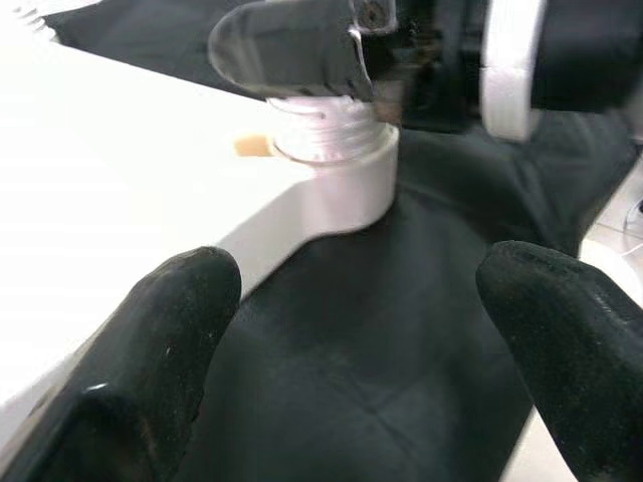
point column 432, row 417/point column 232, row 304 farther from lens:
point column 432, row 417
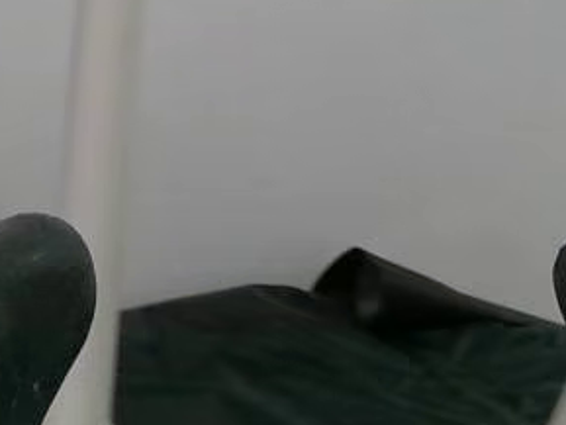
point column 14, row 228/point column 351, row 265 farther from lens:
point column 351, row 265
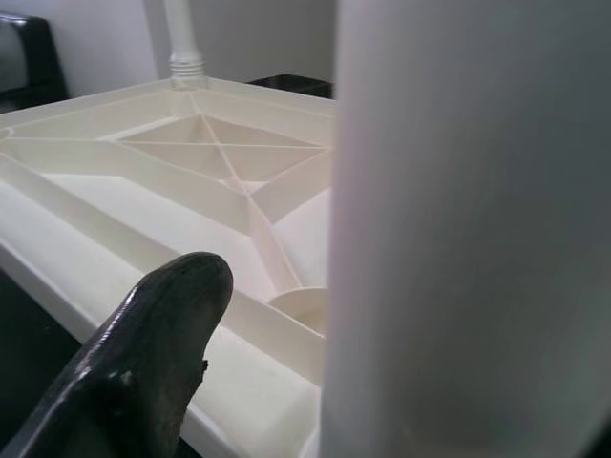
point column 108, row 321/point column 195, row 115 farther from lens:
point column 195, row 115
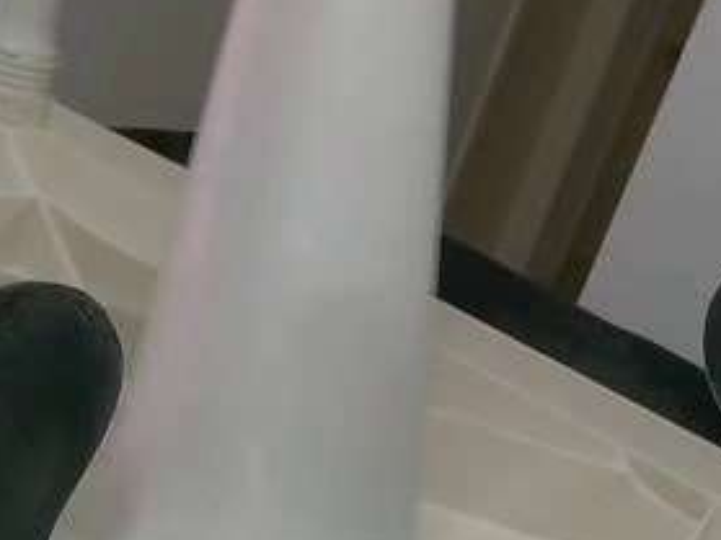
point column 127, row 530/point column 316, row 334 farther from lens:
point column 316, row 334
